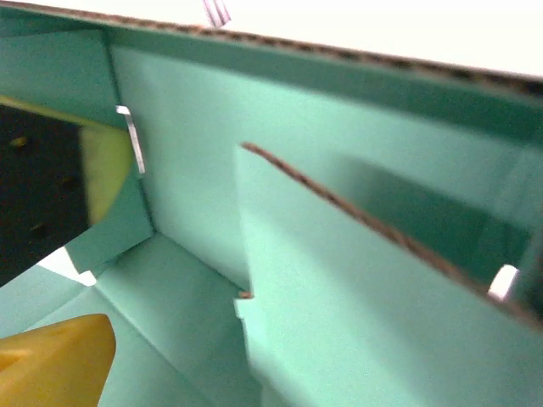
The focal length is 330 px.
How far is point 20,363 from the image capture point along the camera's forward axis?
0.215ft

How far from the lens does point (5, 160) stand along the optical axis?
9.4 centimetres

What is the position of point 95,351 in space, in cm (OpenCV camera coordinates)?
(-4.7, 3.9, 8.6)

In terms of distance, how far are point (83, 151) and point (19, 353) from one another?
6.5 centimetres

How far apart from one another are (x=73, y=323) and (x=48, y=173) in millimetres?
49

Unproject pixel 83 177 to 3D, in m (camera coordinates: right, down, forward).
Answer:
(-0.066, -0.009, 0.115)

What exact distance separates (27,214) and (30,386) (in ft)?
0.19

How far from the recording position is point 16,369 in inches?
2.50

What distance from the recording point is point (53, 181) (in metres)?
0.11

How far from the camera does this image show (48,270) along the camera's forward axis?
13.6 centimetres

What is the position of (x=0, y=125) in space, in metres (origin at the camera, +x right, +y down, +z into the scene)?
(-0.076, -0.021, 0.091)

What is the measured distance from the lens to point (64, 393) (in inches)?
2.93

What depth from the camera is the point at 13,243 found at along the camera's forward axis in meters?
0.10

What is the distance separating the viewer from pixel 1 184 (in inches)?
3.72

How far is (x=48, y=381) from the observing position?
69 millimetres
